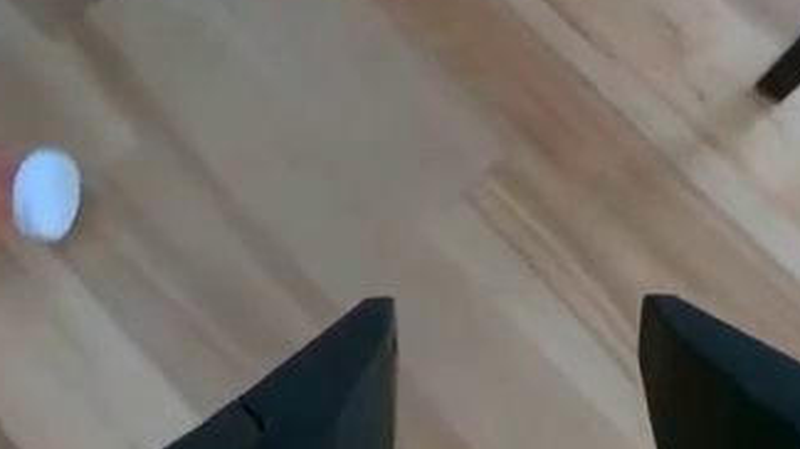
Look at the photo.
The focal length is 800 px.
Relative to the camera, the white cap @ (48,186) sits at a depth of 0.241 meters.
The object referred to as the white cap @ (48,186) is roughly 0.028 meters long.
